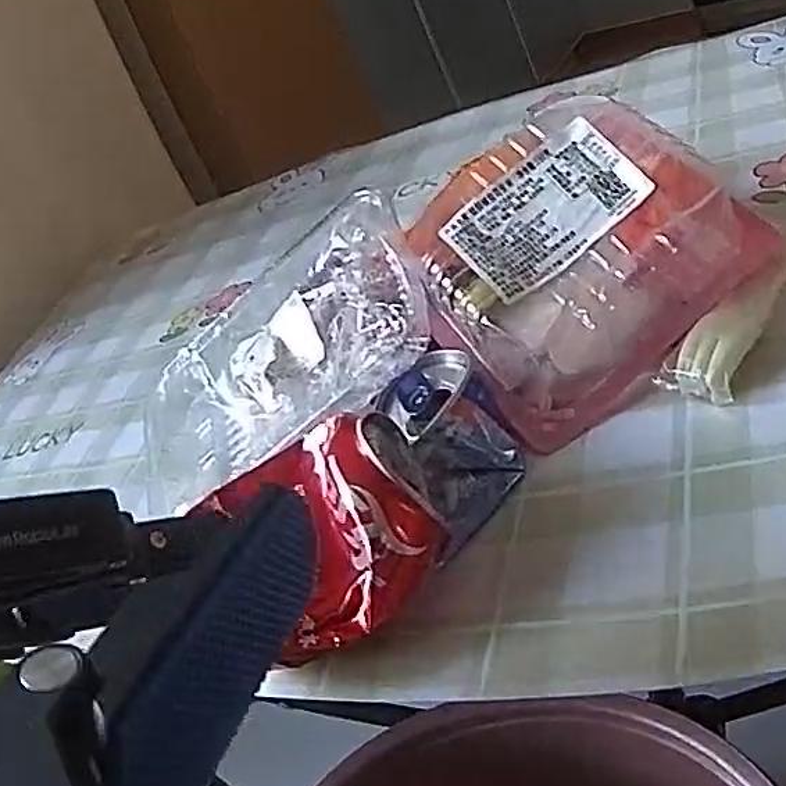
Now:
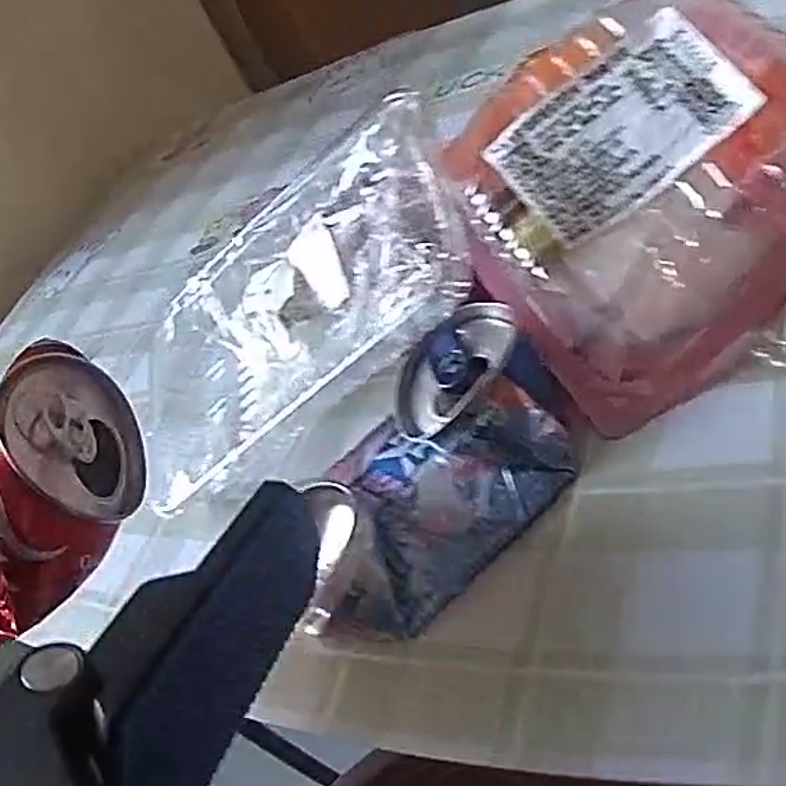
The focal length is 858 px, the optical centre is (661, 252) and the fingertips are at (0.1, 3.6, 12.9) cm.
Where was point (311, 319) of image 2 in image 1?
[292, 377]
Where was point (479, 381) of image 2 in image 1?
[442, 407]
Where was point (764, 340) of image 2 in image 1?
[661, 372]
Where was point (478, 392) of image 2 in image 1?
[442, 414]
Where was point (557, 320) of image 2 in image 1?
[498, 367]
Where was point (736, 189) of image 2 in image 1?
[636, 256]
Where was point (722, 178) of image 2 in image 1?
[625, 248]
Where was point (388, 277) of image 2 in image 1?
[360, 336]
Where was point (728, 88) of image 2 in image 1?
[627, 179]
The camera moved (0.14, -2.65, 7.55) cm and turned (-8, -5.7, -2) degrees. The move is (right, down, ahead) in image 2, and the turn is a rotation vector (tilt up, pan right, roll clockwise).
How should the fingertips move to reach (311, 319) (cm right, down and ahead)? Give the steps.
Match in image 1: (292, 377)
Lens distortion: too large to triangulate
Depth by eye ≈ 31.5 cm
Right of the camera ≈ -13.7 cm
Down from the camera ≈ 2.6 cm
Offset = (right, down, depth) - fingertips = (-13.7, 2.6, 31.5) - (0.1, 3.6, 12.9) = (-13.8, -1.0, 18.6) cm
If I closed now, would that point be between the fingertips? no
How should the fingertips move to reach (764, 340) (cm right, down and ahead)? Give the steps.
Match in image 1: (661, 372)
Lens distortion: small
Without the rotation = (661, 372) rotated by (8, 5.7, 2) degrees = (744, 253)
Shift in y = 253 - 340 = -87 px
Pixels from centre = 253 - 252 = 1 px
Depth = (focal length * move down - pixels from centre * move ahead) / shift = (858 * (-2.65) - 1 * 7.55) / (-87) = (-2273.7 - 7.55) / (-87) = -2281.25 / (-87) = 26.2 cm
Right of the camera = (x - centre x) * depth / focal length = (764 - 661) * 26.2 / 858 = 3.1 cm
Down from the camera = (y - centre y) * depth / focal length = (340 - 252) * 26.2 / 858 = 2.7 cm
Offset = (right, down, depth) - fingertips = (3.1, 2.7, 26.2) - (0.1, 3.6, 12.9) = (3.0, -0.9, 13.3) cm
If I closed now, would that point be between the fingertips? no
